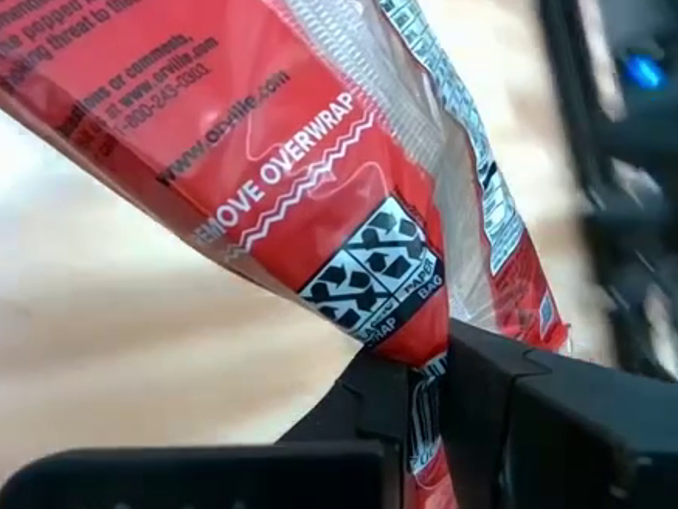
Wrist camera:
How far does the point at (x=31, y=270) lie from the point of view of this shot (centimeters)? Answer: The camera is separated from the point at (x=31, y=270) by 22.6cm.
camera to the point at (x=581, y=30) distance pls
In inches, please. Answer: Along the camera's viewing axis, the point at (x=581, y=30) is 22.3in out.
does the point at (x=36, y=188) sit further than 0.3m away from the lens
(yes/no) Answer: no
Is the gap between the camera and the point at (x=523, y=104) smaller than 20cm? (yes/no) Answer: no
